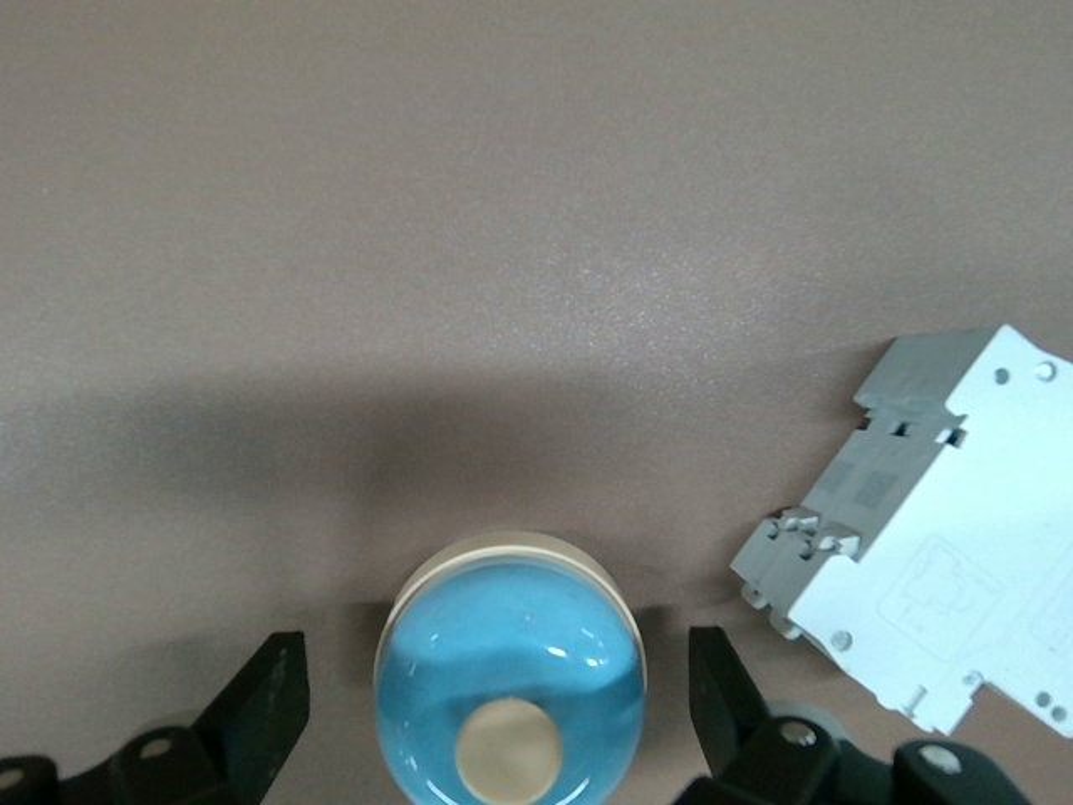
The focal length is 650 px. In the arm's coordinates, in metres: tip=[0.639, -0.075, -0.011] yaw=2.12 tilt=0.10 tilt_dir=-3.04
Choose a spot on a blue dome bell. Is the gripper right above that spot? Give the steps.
Blue dome bell: at (512, 681)
Going straight down, the gripper lands at: (497, 641)
Gap right in the image ~ 0.004 m
Gap up in the image ~ 0.008 m (as if seen from straight overhead; perspective puts the point's pixel below the landing spot)
Image right, in the arm's axes = (cos(yaw), sin(yaw)) = (cos(2.12), sin(2.12)) = (-0.522, 0.853)
Image up, in the arm's axes = (-sin(yaw), cos(yaw)) = (-0.853, -0.522)
Move = gap right * image right + gap up * image up = 0.004 * (-0.522, 0.853) + 0.008 * (-0.853, -0.522) = (-0.009, -0.001) m
New position = tip + move = (0.639, -0.075) + (-0.009, -0.001) = (0.630, -0.076) m
Distance to move = sqrt((-0.009)**2 + (-0.001)**2) = 0.009 m
Lined up (within 0.02 m)? 0.009 < 0.02, so yes
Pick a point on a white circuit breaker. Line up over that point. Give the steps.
White circuit breaker: at (939, 537)
Going straight down, the gripper lands at: (497, 641)
Gap right in the image ~ 0.089 m
Gap up in the image ~ 0.034 m
Image right, in the arm's axes = (cos(yaw), sin(yaw)) = (cos(2.12), sin(2.12)) = (-0.522, 0.853)
Image up, in the arm's axes = (-sin(yaw), cos(yaw)) = (-0.853, -0.522)
Move = gap right * image right + gap up * image up = 0.089 * (-0.522, 0.853) + 0.034 * (-0.853, -0.522) = (-0.075, 0.058) m
New position = tip + move = (0.639, -0.075) + (-0.075, 0.058) = (0.564, -0.017) m
Distance to move = sqrt((-0.075)**2 + 0.058**2) = 0.095 m
Lined up before moving (within 0.02 m)? 0.095 >= 0.02, so no
